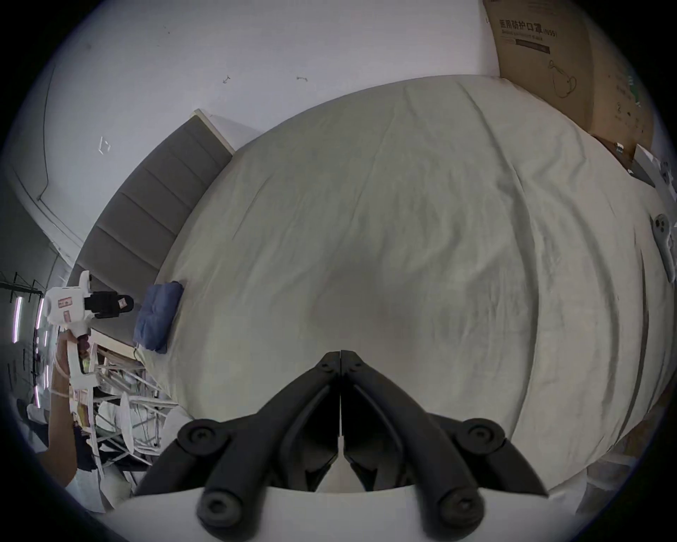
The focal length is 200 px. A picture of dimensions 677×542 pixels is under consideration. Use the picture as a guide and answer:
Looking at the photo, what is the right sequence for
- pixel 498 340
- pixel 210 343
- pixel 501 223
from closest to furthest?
1. pixel 498 340
2. pixel 501 223
3. pixel 210 343

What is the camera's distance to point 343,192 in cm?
29.6

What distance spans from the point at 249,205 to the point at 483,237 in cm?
45.0

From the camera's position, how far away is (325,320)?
20.5 centimetres

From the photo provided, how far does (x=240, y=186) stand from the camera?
0.520m

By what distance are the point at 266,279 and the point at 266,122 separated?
102.1cm

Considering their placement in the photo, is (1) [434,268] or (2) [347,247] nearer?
(1) [434,268]

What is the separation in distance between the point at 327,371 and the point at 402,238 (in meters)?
0.174

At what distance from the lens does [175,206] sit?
0.648 meters

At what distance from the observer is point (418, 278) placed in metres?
0.186

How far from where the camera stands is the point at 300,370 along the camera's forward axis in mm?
188

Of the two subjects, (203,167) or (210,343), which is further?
(203,167)

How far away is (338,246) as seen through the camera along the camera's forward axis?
9.73 inches

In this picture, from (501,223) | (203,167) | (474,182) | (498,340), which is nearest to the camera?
(498,340)

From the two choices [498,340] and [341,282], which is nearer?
[498,340]

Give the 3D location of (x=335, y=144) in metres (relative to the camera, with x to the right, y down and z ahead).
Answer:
(-0.008, -0.289, 0.400)

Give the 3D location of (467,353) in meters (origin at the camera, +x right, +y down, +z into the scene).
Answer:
(0.107, 0.069, 0.136)

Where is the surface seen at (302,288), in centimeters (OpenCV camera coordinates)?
(-4.4, 2.0, 23.9)

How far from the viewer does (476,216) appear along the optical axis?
188mm

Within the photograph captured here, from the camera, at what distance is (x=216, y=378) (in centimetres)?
22.5

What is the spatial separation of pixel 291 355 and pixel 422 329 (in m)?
0.137

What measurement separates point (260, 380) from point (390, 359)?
150 mm

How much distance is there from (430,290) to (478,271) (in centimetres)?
5.3
